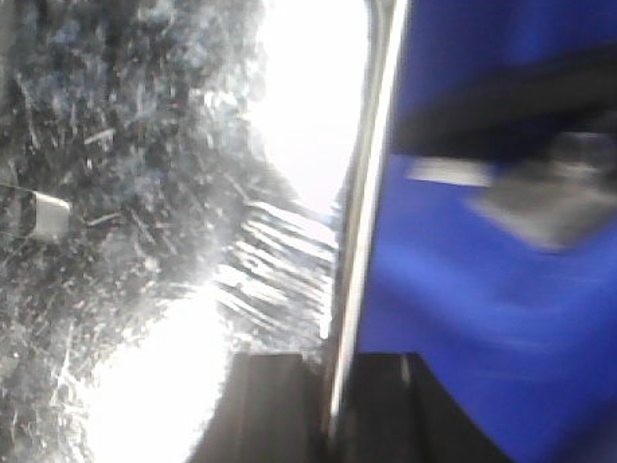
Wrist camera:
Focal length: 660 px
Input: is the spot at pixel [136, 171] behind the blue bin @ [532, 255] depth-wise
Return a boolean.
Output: false
